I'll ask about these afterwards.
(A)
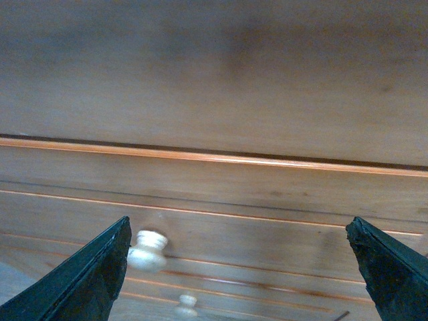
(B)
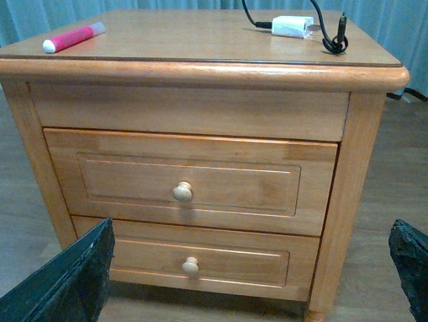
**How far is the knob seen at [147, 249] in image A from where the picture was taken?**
approx. 5.2 in

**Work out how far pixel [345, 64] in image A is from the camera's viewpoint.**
approx. 2.4 in

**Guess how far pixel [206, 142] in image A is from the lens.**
approx. 3.4 in

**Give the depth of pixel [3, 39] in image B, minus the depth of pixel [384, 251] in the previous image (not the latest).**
56.5 in

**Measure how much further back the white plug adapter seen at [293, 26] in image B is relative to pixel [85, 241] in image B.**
approx. 13.7 in

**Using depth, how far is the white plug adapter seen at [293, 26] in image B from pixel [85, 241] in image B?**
approx. 16.7 in

